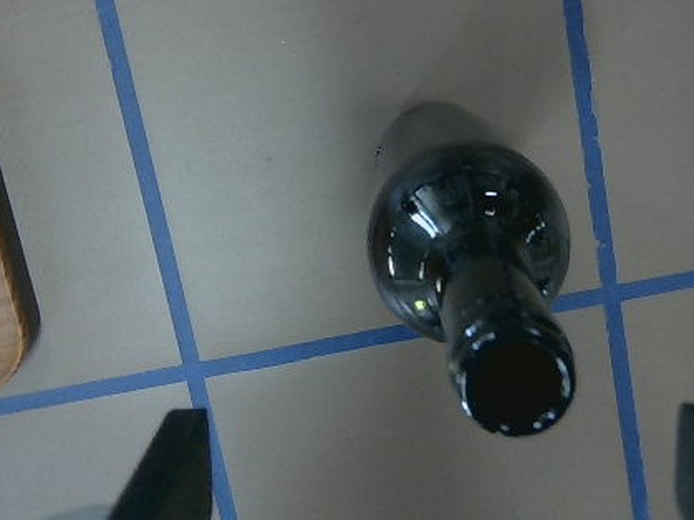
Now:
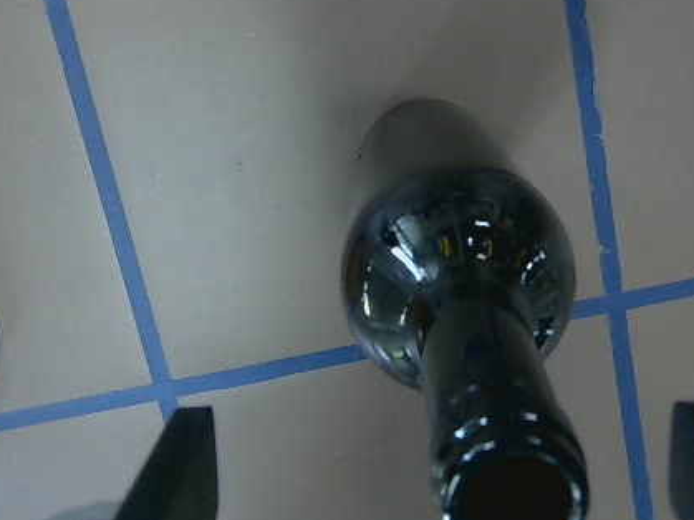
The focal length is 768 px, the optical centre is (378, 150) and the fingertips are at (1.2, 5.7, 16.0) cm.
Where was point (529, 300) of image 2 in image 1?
[530, 256]
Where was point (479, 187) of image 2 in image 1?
[488, 163]
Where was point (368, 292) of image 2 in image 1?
[392, 255]
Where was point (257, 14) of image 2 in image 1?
[287, 24]
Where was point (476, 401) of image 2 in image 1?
[482, 310]
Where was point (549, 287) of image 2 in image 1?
[547, 253]
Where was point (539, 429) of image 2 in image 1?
[536, 324]
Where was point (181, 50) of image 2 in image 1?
[218, 56]
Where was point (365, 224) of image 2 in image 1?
[387, 198]
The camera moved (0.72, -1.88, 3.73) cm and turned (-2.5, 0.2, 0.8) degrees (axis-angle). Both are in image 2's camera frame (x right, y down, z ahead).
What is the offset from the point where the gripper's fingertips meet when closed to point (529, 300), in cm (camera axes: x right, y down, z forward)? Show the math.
Same point in image 1: (530, 256)
Lens distortion: small
Without the rotation = (530, 256) rotated by (2.5, -0.2, -0.8) degrees = (528, 220)
Parallax in y = 220 - 300 = -80 px
Pixels from centre = 220 - 150 = 70 px
Depth = (focal length * move down - pixels from centre * move ahead) / parallax = (768 * (-1.88) - 70 * 3.73) / (-80) = (-1443.84 - 261.1) / (-80) = -1704.94 / (-80) = 21.3 cm
Right of the camera = (x - centre x) * depth / focal length = (529 - 378) * 21.3 / 768 = 4.2 cm
Down from the camera = (y - centre y) * depth / focal length = (300 - 150) * 21.3 / 768 = 4.2 cm
From the fingertips = (right, down, depth) - fingertips = (4.2, 4.2, 21.3) - (1.2, 5.7, 16.0) = (3.0, -1.5, 5.3) cm
Between the fingers? no
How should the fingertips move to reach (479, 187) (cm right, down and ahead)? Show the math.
Same point in image 1: (488, 163)
Lens distortion: small
Without the rotation = (488, 163) rotated by (2.5, -0.2, -0.8) degrees = (485, 128)
Parallax in y = 128 - 187 = -59 px
Pixels from centre = 128 - 150 = -22 px
Depth = (focal length * move down - pixels from centre * move ahead) / parallax = (768 * (-1.88) - (-22) * 3.73) / (-59) = (-1443.84 - (-82.06)) / (-59) = -1361.78 / (-59) = 23.1 cm
Right of the camera = (x - centre x) * depth / focal length = (479 - 378) * 23.1 / 768 = 3.0 cm
Down from the camera = (y - centre y) * depth / focal length = (187 - 150) * 23.1 / 768 = 1.1 cm
From the fingertips = (right, down, depth) - fingertips = (3.0, 1.1, 23.1) - (1.2, 5.7, 16.0) = (1.8, -4.6, 7.1) cm
Between the fingers? no
